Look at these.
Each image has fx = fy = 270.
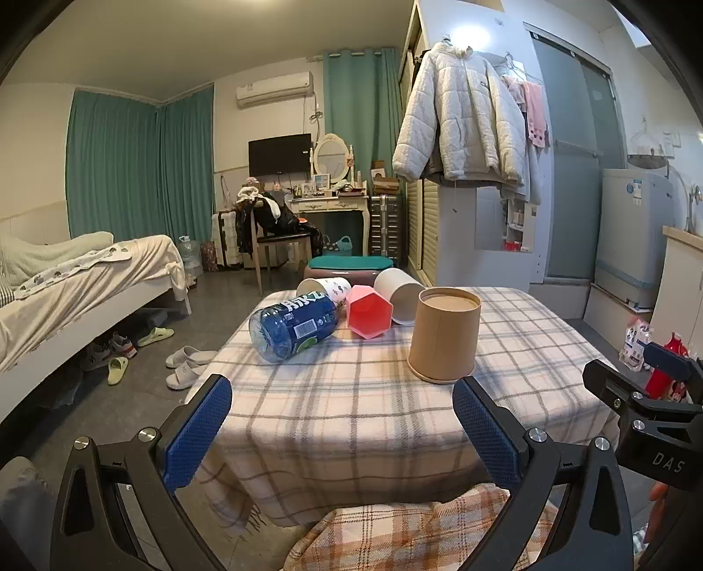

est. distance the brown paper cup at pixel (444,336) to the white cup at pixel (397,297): 146 millimeters
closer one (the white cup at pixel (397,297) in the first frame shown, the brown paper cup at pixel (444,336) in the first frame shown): the brown paper cup
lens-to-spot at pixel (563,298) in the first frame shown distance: 1342 millimeters
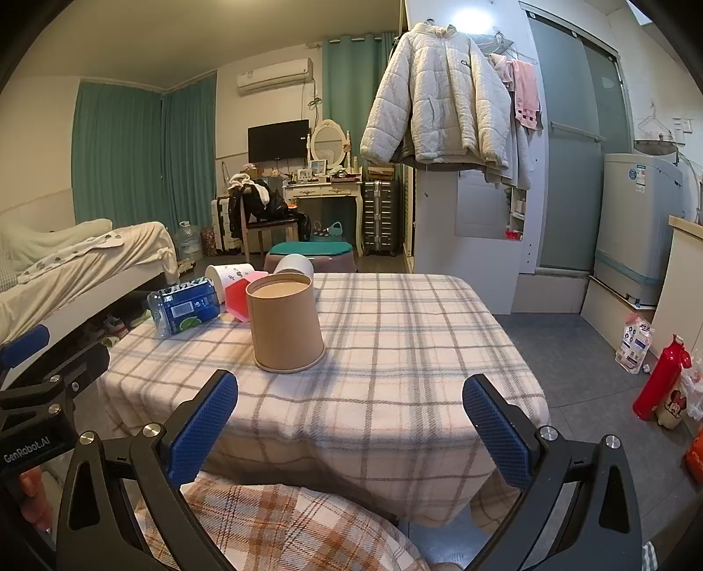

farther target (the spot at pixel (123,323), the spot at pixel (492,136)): the spot at pixel (123,323)
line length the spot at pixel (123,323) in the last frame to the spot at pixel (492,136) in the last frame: 2258 millimeters
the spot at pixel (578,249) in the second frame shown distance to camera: 1203 millimeters
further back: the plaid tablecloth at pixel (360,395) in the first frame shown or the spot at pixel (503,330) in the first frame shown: the spot at pixel (503,330) in the first frame shown
